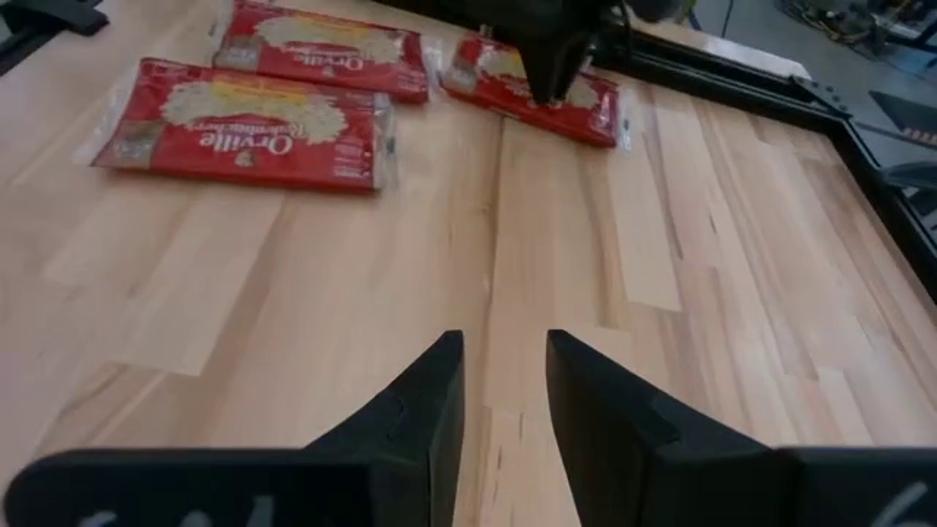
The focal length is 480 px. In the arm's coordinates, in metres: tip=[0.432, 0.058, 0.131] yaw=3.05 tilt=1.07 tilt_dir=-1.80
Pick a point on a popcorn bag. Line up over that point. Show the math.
Popcorn bag: pixel (199, 122)
Spot straight below the gripper: (415, 499)
Gap right in the image ~ -0.160 m
Gap up in the image ~ 0.213 m
Image right, in the arm's axes = (cos(yaw), sin(yaw)) = (cos(3.05), sin(3.05)) = (-0.996, 0.091)
Image up, in the arm's axes = (-sin(yaw), cos(yaw)) = (-0.091, -0.996)
Move = gap right * image right + gap up * image up = -0.160 * (-0.996, 0.091) + 0.213 * (-0.091, -0.996) = (0.140, -0.227) m
Goal = tip + move = (0.432, 0.058) + (0.140, -0.227) = (0.572, -0.169) m
Distance to move = sqrt(0.140**2 + (-0.227)**2) = 0.267 m
Already lined up (within 0.02 m)? 0.267 >= 0.02, so no
